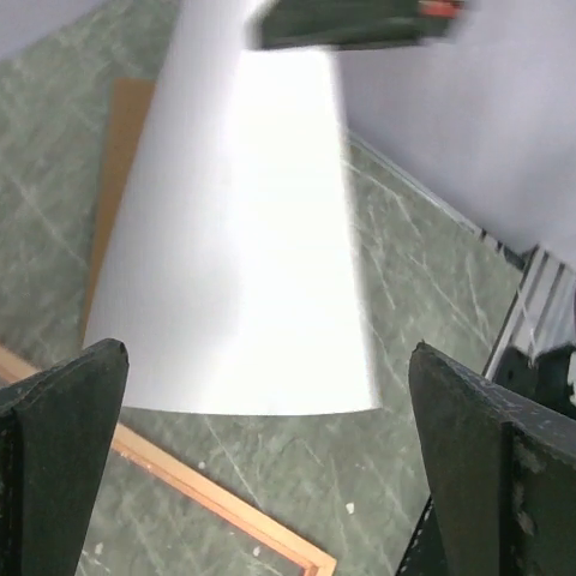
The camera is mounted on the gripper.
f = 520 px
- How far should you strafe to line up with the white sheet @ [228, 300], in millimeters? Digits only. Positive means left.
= +23
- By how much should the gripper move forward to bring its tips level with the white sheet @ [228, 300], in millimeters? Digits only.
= 77
